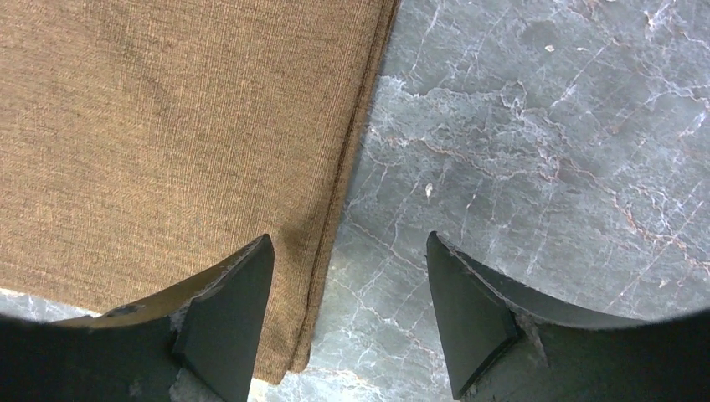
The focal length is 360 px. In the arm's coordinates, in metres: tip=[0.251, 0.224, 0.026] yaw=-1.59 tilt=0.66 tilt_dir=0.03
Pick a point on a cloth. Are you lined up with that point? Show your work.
Cloth: at (183, 110)
Where the gripper would land if it went straight down: (351, 228)
Error right in the picture ≈ -0.074 m
Error up in the picture ≈ 0.054 m
Picture right, in the arm's axes = (cos(yaw), sin(yaw)) = (cos(-1.59), sin(-1.59)) = (-0.019, -1.000)
Picture up, in the arm's axes = (-sin(yaw), cos(yaw)) = (1.000, -0.019)
Move = error right * picture right + error up * picture up = -0.074 * (-0.019, -1.000) + 0.054 * (1.000, -0.019) = (0.055, 0.073) m
Target = tip + move = (0.251, 0.224) + (0.055, 0.073) = (0.306, 0.297) m
Distance to move = sqrt(0.055^2 + 0.073^2) = 0.091 m
Lined up (within 0.02 m)? 0.091 >= 0.02, so no
